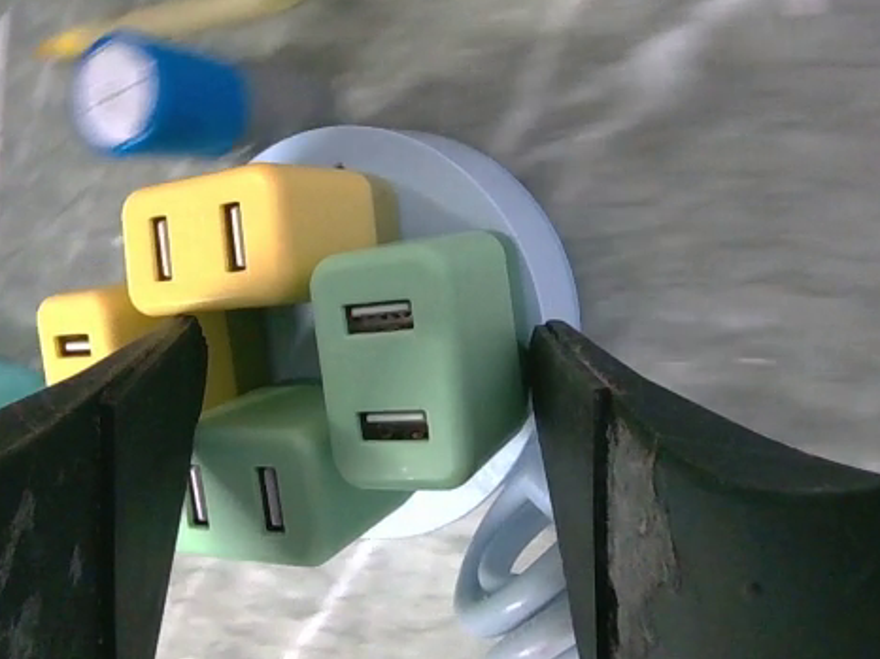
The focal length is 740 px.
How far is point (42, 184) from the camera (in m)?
0.26
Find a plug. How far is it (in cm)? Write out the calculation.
Position in the image: (414, 321)
Endpoints: (404, 243), (439, 488)
Size in pixels = √((439 − 404)² + (488 − 243)²) = 247 px
Actual size ≈ 3.9 cm
Depth = focal length × actual size ÷ size in pixels = 740 × 3.9 ÷ 247 = 11.7 cm
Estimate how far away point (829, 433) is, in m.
0.16
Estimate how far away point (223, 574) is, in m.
0.24
